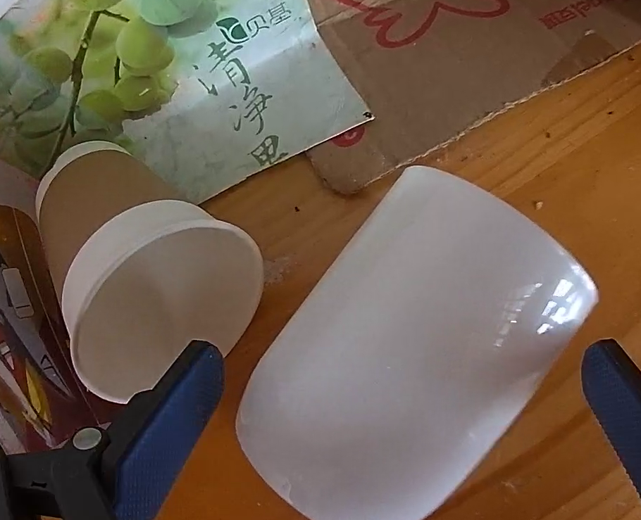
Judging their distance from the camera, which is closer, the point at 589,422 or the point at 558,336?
the point at 558,336

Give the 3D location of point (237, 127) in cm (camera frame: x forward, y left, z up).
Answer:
(18.7, 3.9, 5.9)

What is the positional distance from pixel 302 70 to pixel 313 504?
170 mm

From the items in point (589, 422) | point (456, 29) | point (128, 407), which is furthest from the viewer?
point (456, 29)

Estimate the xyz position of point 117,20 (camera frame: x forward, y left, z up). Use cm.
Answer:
(13.4, 8.3, 8.7)

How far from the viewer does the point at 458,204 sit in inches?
3.83

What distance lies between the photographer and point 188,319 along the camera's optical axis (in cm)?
13.7

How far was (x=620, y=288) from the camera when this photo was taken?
128 mm

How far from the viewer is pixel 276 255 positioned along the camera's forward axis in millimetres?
169

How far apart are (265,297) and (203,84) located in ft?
0.34

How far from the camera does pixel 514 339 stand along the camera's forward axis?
9.1 centimetres

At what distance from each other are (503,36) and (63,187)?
0.635ft

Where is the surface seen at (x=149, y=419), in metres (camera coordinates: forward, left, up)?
(0.083, 0.037, -0.034)

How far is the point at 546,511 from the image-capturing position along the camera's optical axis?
0.386 feet

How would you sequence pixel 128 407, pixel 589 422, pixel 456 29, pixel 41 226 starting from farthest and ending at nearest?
pixel 456 29 → pixel 41 226 → pixel 589 422 → pixel 128 407

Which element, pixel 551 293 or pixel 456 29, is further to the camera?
pixel 456 29

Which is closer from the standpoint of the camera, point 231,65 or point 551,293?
point 551,293

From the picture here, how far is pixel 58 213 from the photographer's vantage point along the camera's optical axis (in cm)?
13.3

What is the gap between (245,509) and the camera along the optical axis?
0.15 m

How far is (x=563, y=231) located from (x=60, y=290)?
17.2 cm

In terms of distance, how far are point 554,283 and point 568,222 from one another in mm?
65

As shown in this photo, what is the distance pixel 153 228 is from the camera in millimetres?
110

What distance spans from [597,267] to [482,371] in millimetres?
77
